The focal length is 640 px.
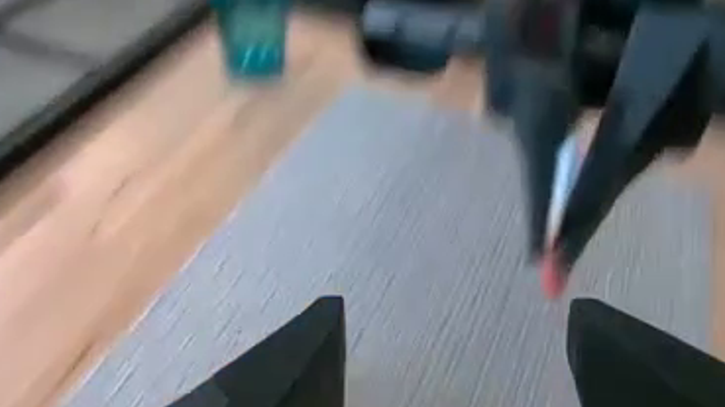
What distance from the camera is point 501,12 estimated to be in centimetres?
20.1

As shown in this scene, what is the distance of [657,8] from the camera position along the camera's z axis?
0.182 meters

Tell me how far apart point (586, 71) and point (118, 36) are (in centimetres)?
235.2

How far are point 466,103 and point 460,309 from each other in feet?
0.861

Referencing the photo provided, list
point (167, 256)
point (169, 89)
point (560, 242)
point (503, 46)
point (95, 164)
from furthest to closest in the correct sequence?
point (169, 89) > point (95, 164) > point (167, 256) > point (503, 46) > point (560, 242)

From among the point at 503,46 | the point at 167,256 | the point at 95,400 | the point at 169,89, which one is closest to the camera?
the point at 503,46

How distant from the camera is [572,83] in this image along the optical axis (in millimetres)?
193

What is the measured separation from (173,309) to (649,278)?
348mm

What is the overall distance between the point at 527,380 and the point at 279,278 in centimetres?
18.5

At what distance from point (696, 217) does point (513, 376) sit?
0.799ft

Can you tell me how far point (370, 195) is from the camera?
527mm

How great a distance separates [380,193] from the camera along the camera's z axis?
1.737 feet

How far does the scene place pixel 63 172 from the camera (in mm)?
537

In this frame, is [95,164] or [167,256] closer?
[167,256]

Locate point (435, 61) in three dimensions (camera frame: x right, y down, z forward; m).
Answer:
(0.029, -0.055, 0.247)

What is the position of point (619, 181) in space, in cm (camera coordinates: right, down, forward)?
(7.4, -0.6, 18.0)

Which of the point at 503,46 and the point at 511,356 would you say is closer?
the point at 503,46

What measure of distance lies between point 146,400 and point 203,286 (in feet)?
0.299

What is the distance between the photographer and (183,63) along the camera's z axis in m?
0.666

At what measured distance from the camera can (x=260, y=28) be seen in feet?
2.045

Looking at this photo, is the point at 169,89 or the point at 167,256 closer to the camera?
the point at 167,256

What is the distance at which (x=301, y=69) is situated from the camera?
66.9cm

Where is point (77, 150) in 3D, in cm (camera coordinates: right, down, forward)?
(-24.2, -4.5, 55.7)
